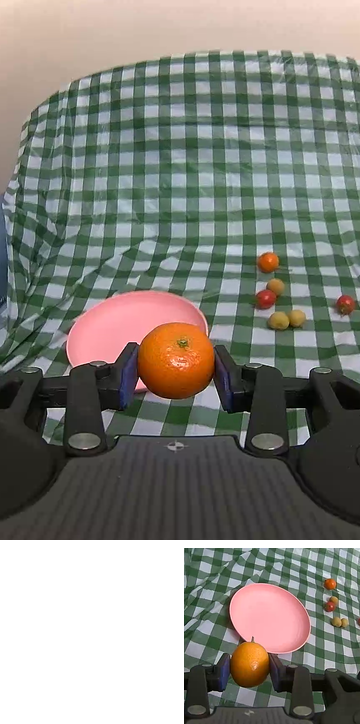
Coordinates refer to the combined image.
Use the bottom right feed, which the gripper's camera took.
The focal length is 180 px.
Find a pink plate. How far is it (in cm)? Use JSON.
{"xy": [270, 617], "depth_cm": 42.9}
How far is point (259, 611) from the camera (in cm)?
43.1
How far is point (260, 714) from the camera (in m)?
0.06
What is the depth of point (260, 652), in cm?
13.4
